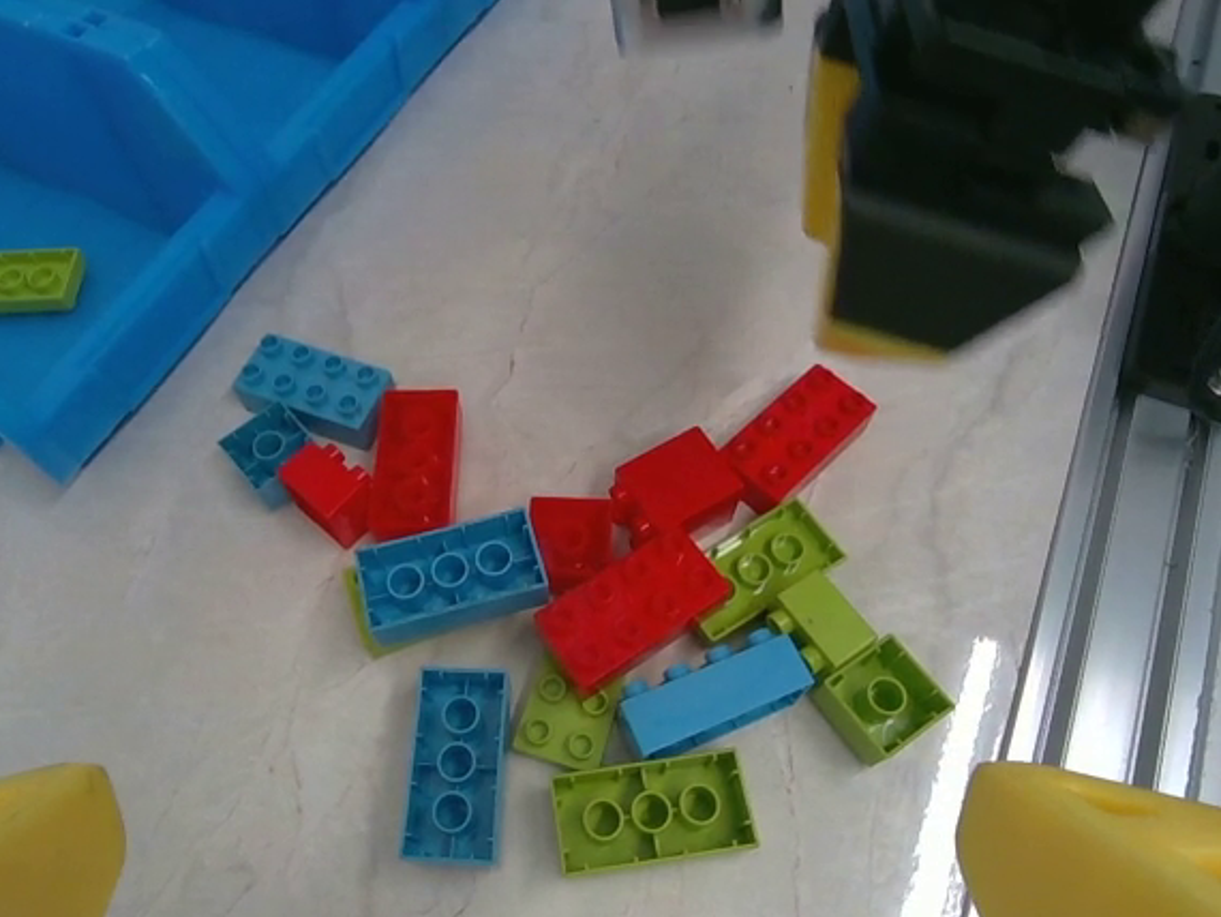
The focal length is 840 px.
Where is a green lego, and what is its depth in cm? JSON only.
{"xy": [632, 815], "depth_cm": 27.3}
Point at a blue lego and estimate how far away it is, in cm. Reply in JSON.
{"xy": [431, 583], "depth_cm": 29.4}
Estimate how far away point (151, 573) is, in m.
0.345
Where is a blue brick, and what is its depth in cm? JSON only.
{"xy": [742, 686], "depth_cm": 28.1}
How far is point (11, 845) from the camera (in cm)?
7.5
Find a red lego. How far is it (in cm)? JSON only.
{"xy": [804, 429], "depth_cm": 34.0}
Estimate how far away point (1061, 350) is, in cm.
37.5
